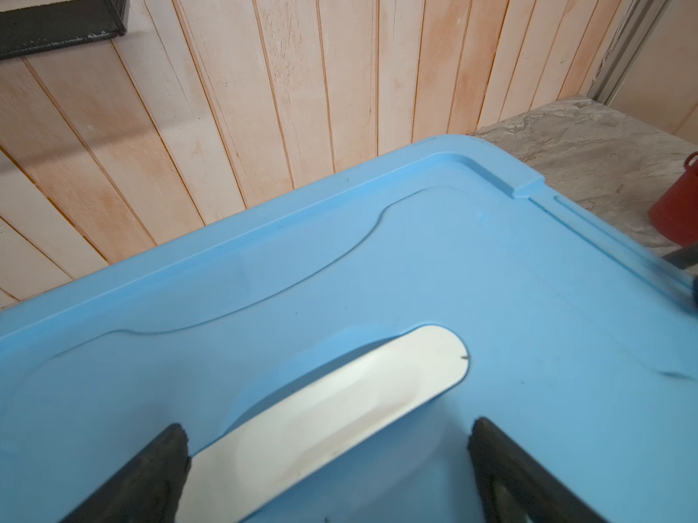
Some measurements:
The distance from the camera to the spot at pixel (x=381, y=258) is 15.4 centimeters.
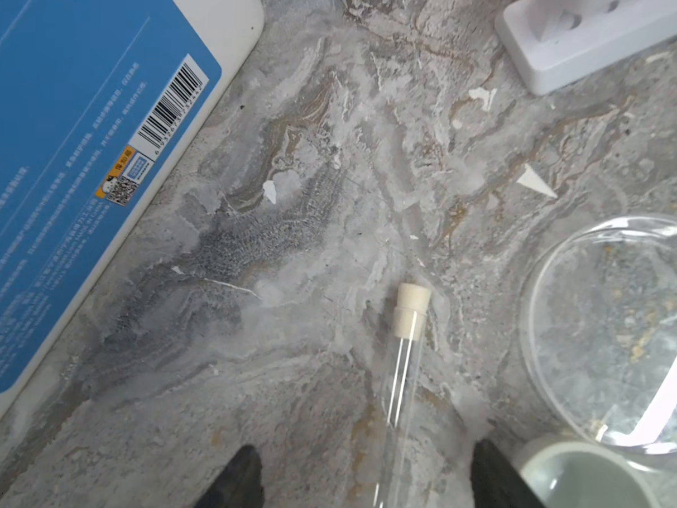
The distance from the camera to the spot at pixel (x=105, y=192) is 17.8 centimeters.
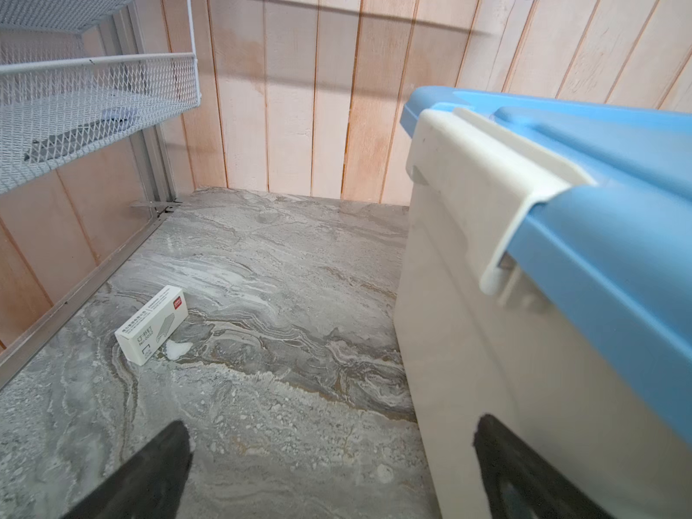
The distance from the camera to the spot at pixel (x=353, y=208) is 46.5 centimeters.
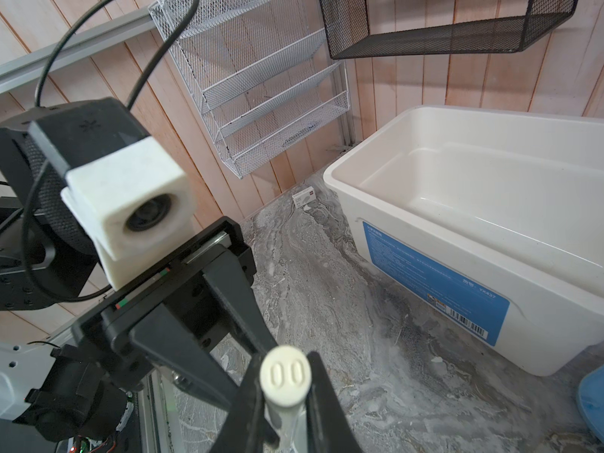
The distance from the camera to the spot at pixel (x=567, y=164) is 33.5 centimeters.
